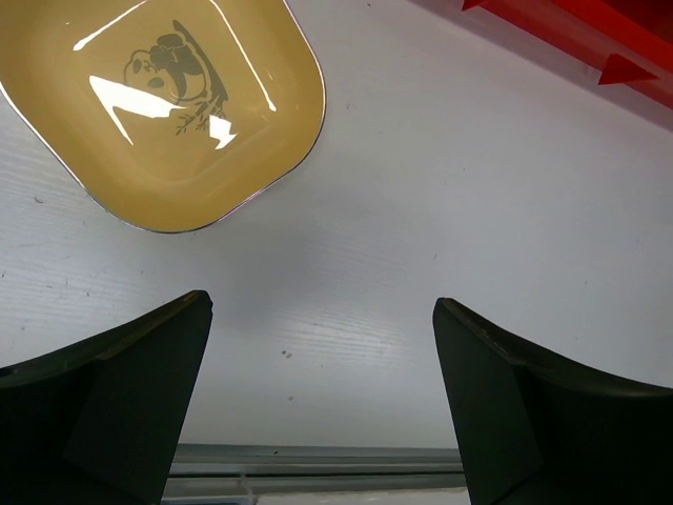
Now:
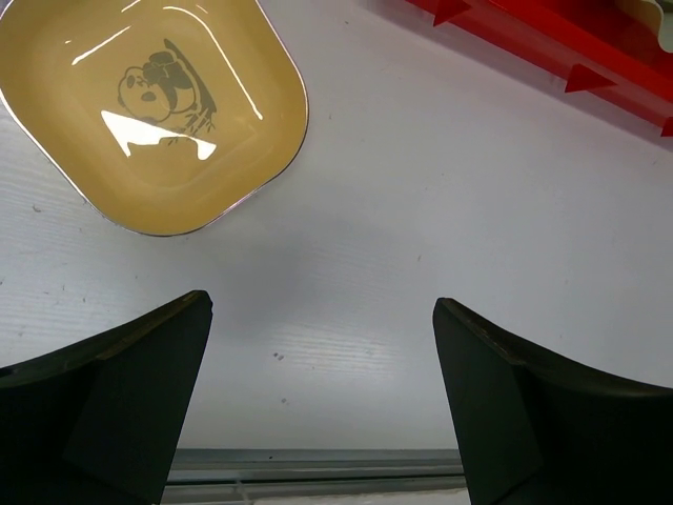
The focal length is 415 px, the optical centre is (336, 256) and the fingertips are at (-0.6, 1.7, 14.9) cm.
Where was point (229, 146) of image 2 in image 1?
[239, 138]
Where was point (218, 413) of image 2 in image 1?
[222, 409]
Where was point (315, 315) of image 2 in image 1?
[324, 313]
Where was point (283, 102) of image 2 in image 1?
[298, 93]
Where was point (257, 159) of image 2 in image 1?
[269, 152]
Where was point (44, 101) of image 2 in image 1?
[45, 87]
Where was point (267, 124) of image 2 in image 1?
[281, 116]
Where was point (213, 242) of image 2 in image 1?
[222, 237]
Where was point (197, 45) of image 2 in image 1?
[208, 28]
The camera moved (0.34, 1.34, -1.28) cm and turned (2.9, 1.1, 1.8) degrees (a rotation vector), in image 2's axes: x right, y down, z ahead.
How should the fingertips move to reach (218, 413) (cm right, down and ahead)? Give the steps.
Match in image 1: (222, 409)
Lens distortion: small
With the camera's turn undone = (222, 409) rotated by (-2.9, -1.1, -1.8) degrees = (216, 438)
Shift in y = 438 - 413 = 25 px
Pixels from centre = 438 - 256 = 182 px
Depth = (focal length * move down - pixels from centre * move ahead) / shift = (415 * 1.34 - 182 * (-1.28)) / 25 = (556.1 - (-232.96)) / 25 = 789.06 / 25 = 31.6 cm
Right of the camera ≈ -9.1 cm
Down from the camera ≈ 12.1 cm
From the fingertips = (right, down, depth) - fingertips = (-9.1, 12.1, 31.6) - (-0.6, 1.7, 14.9) = (-8.5, 10.4, 16.7) cm
Would the fingertips close on that exact spot? no
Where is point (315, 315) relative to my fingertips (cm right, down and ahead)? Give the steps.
Match in image 1: (324, 313)
Lens distortion: small
With the camera's turn undone = (324, 313) rotated by (-2.9, -1.1, -1.8) degrees = (318, 335)
Shift in y = 335 - 315 = 20 px
Pixels from centre = 335 - 256 = 79 px
Depth = (focal length * move down - pixels from centre * move ahead) / shift = (415 * 1.34 - 79 * (-1.28)) / 20 = (556.1 - (-101.12)) / 20 = 657.22 / 20 = 32.9 cm
Right of the camera = (x - centre x) * depth / focal length = (315 - 336) * 32.9 / 415 = -1.7 cm
Down from the camera = (y - centre y) * depth / focal length = (315 - 256) * 32.9 / 415 = 4.7 cm
From the fingertips = (right, down, depth) - fingertips = (-1.7, 4.7, 32.9) - (-0.6, 1.7, 14.9) = (-1.1, 3.0, 18.0) cm
Would the fingertips close on that exact spot? no
